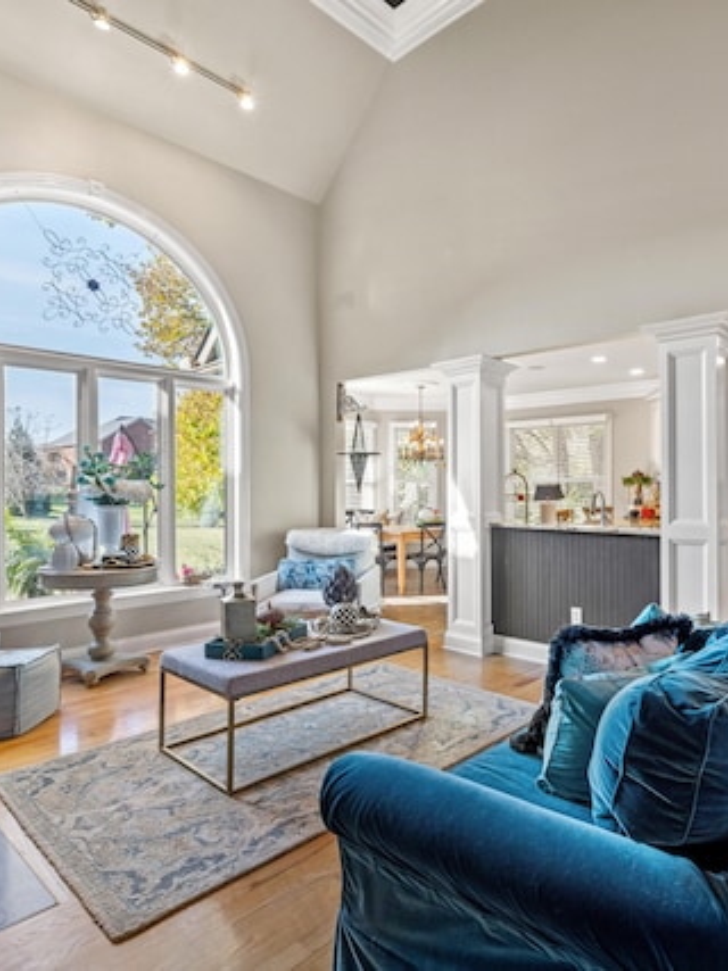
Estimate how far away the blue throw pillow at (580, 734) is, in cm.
156.2
